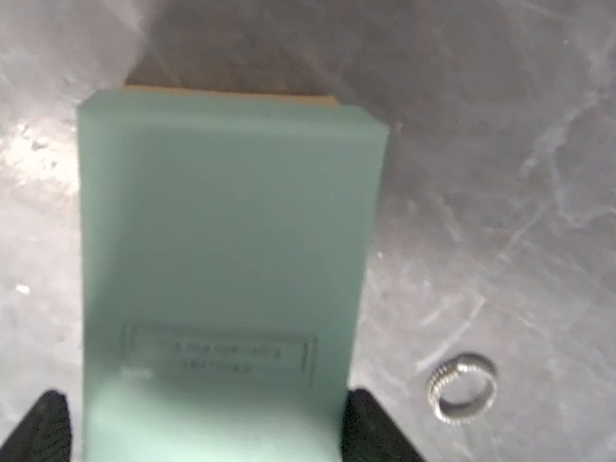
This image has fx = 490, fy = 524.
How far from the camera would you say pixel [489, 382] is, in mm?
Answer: approx. 162 mm
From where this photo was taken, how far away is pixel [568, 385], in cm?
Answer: approx. 17 cm
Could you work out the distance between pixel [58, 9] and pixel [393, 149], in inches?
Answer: approx. 3 in
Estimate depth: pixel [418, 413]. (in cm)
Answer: approx. 16 cm
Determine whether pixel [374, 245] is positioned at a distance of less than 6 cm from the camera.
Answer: nope
